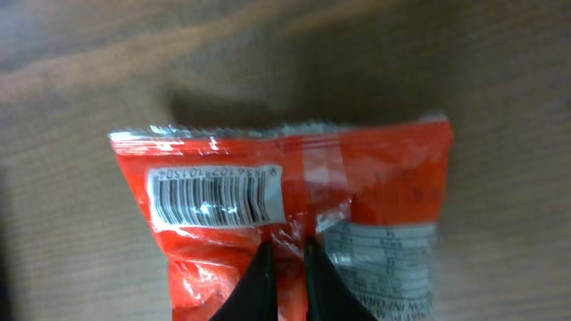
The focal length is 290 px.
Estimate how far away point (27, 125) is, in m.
0.13
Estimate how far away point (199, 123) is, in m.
0.12
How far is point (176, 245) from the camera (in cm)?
10.1
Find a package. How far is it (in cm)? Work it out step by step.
Pixel: (236, 188)
Opposite edges: (150, 227), (436, 218)
Apparent span = √((436 - 150)² + (227 - 218)²) = 286 px
Physical span ≈ 9.6 cm
Depth = focal length × physical span / apparent span = 290 × 9.6 / 286 = 9.7 cm
